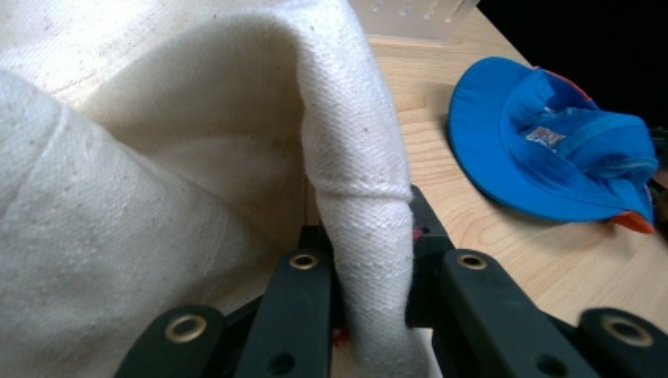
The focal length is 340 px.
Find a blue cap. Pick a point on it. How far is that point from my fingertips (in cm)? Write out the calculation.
Where the fingertips would meet: at (365, 208), depth ~ 11.2 cm
Blue cap: at (555, 155), depth ~ 27.6 cm
Forward = object depth - fingertip depth = 27.6 - 11.2 = 16.4 cm
Right of the fingertips ~ 17.1 cm
Down from the fingertips ~ -3.4 cm
Straight-line distance = sqrt(forward**2 + right**2 + down**2) = sqrt(16.4**2 + 17.1**2 + (-3.4)**2) = 23.9 cm
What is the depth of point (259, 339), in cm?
5.3
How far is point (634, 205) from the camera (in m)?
0.269
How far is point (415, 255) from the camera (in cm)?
8.0
